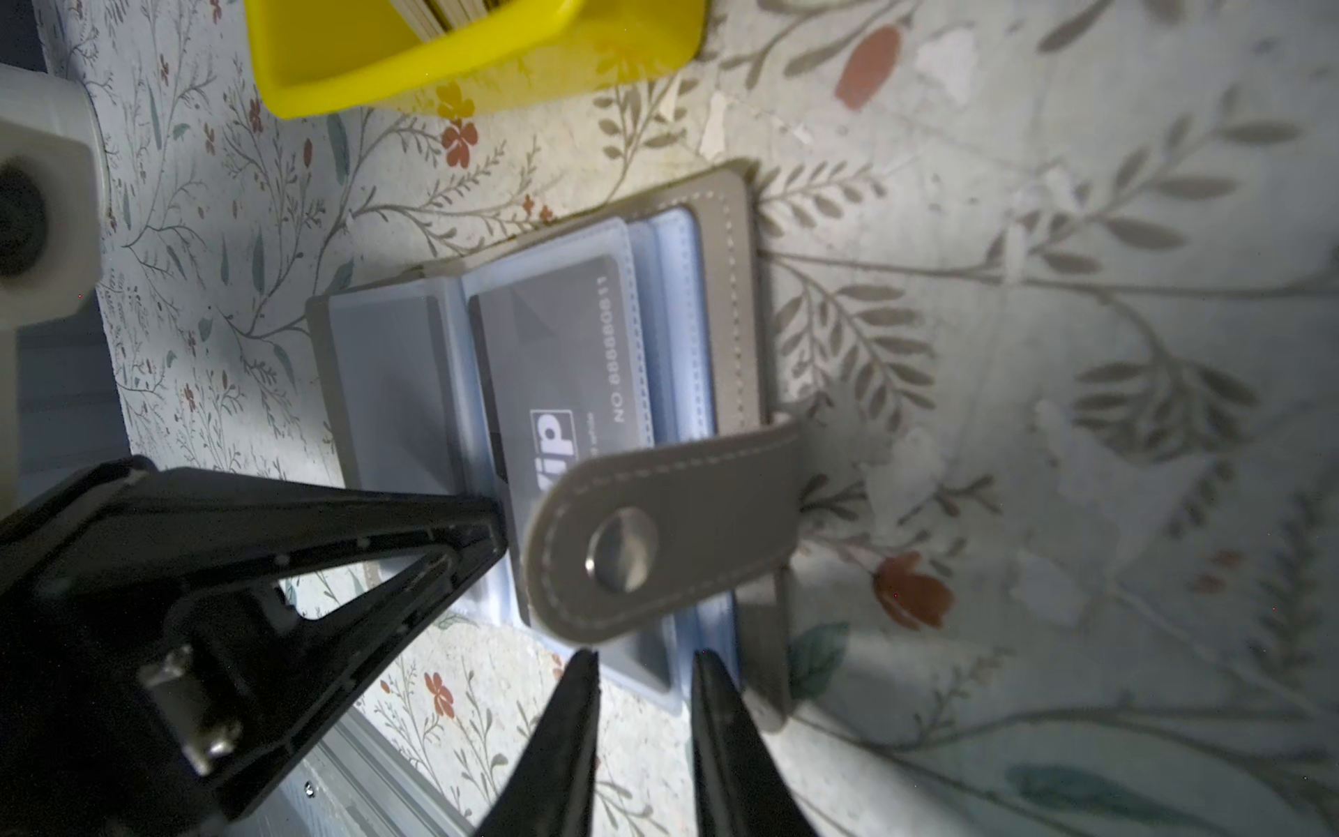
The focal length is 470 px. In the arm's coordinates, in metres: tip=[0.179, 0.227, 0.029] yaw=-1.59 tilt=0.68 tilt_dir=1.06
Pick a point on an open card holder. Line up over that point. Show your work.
Open card holder: at (731, 304)
Spot straight below the gripper: (664, 653)
Offset right in the image ≈ 0.013 m
Offset up in the image ≈ 0.068 m
Image right, in the arm's axes = (cos(yaw), sin(yaw)) = (cos(-1.59), sin(-1.59)) = (-0.019, -1.000)
Image up, in the arm's axes = (-sin(yaw), cos(yaw)) = (1.000, -0.019)
Move = offset right × image right + offset up × image up = 0.013 × (-0.019, -1.000) + 0.068 × (1.000, -0.019) = (0.068, -0.014) m
New position = tip + move = (0.179, 0.227) + (0.068, -0.014) = (0.247, 0.213) m
Distance to move = √(0.068² + (-0.014)²) = 0.069 m
Lined up to begin with (within 0.02 m)? 0.069 ≥ 0.02, so no
